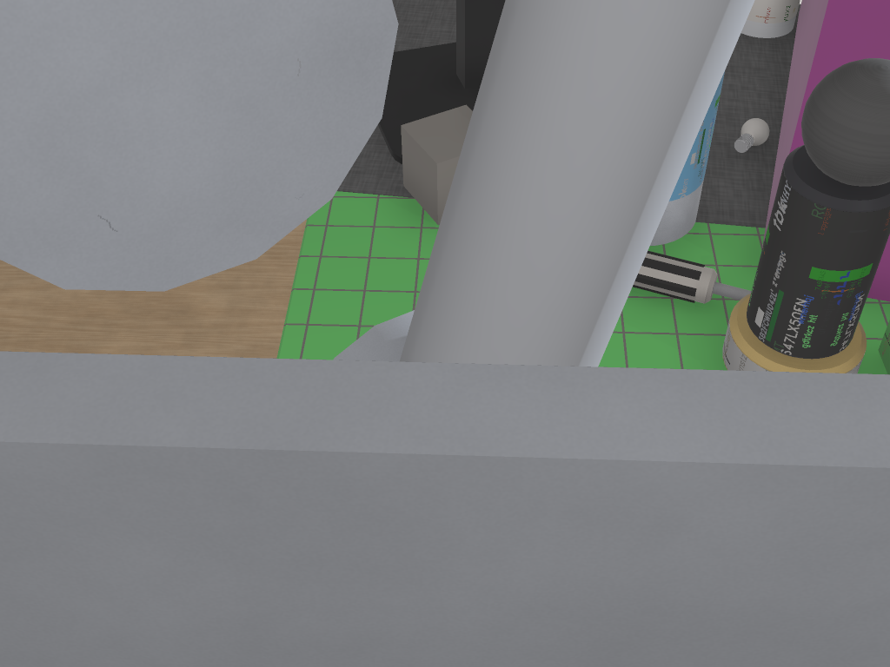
The photo places the screwdriver at (682, 280) at a depth of 74.4 centimetres.
Relative to the camera, point (407, 183) sits at a depth of 84.8 centimetres.
Measured in 3D, the distance from the bulb at (752, 135) to the ball at (851, 123) is 32.9 centimetres.
A straight line from point (294, 156) to the can at (817, 260) would be 44.0 centimetres long.
